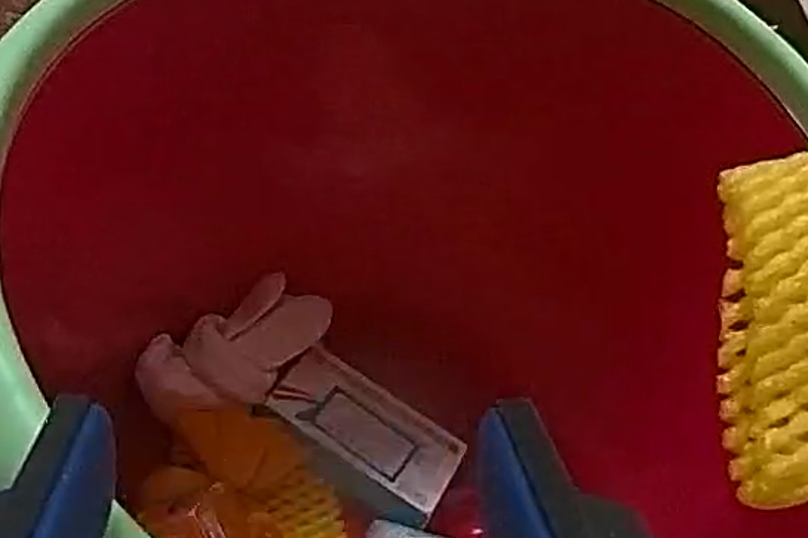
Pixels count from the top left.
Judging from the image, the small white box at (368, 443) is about 89 mm long.
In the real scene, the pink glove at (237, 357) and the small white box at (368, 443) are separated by 70 mm, point to point.
